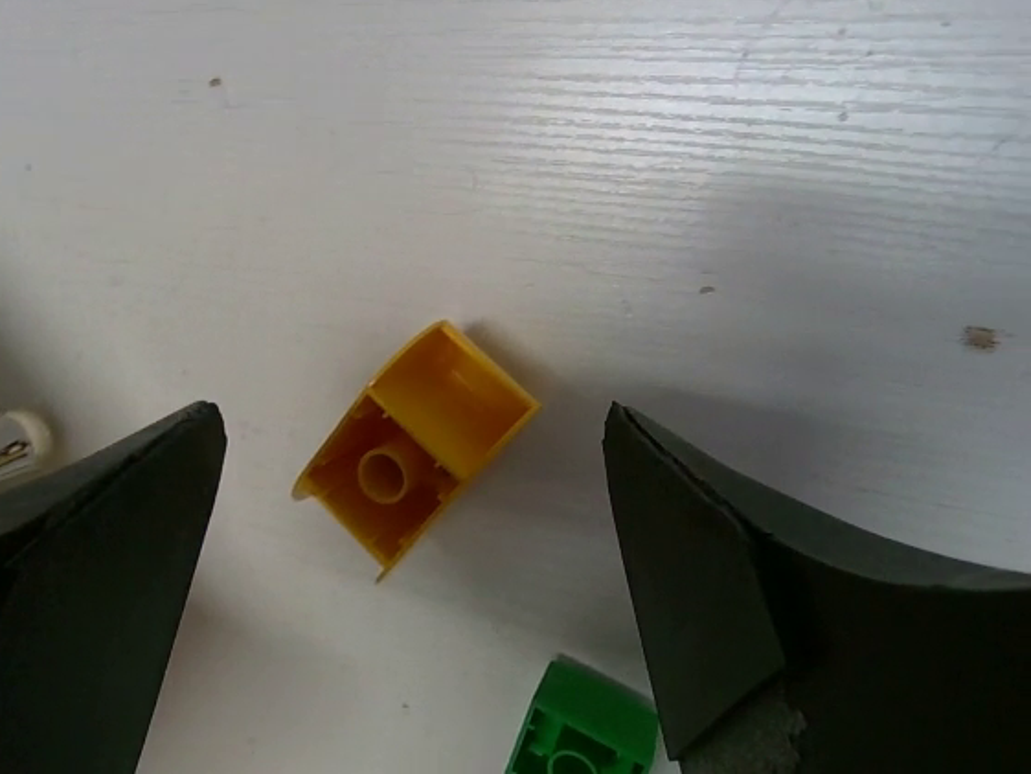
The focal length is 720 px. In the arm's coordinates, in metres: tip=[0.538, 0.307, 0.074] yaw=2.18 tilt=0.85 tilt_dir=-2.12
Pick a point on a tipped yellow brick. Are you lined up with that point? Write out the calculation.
Tipped yellow brick: at (416, 467)
Spot straight below the gripper: (441, 410)
Offset right in the picture ≈ -0.006 m
Offset up in the picture ≈ -0.014 m
Picture right, in the arm's axes = (cos(yaw), sin(yaw)) = (cos(2.18), sin(2.18)) = (-0.572, 0.820)
Picture up, in the arm's axes = (-sin(yaw), cos(yaw)) = (-0.820, -0.572)
Move = offset right × picture right + offset up × picture up = -0.006 × (-0.572, 0.820) + (-0.014) × (-0.820, -0.572) = (0.015, 0.003) m
Goal = tip + move = (0.538, 0.307) + (0.015, 0.003) = (0.553, 0.310) m
Distance to move = √(0.015² + 0.003²) = 0.015 m
Lined up (within 0.02 m)? 0.015 < 0.02, so yes
